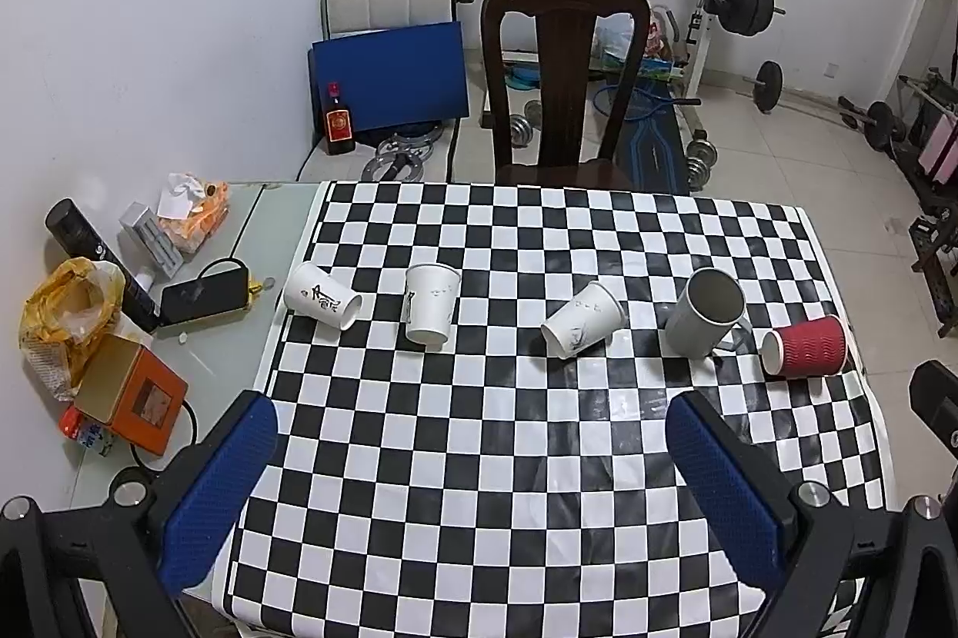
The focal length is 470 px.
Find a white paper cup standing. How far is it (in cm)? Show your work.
Location: (431, 305)
Endpoints: (426, 349), (435, 263)
Size in the image = √((435 − 426)² + (349 − 263)²) = 86 px
Actual size ≈ 10.6 cm
Depth = focal length × actual size / size in the image = 470 × 10.6 / 86 = 57.9 cm
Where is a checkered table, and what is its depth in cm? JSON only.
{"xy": [504, 465], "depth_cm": 48.7}
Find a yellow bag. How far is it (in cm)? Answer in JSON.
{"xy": [69, 311], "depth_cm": 40.3}
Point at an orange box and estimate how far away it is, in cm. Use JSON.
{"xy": [135, 403], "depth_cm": 43.5}
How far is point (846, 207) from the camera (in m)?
1.701
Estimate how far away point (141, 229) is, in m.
0.578
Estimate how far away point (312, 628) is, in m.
0.364
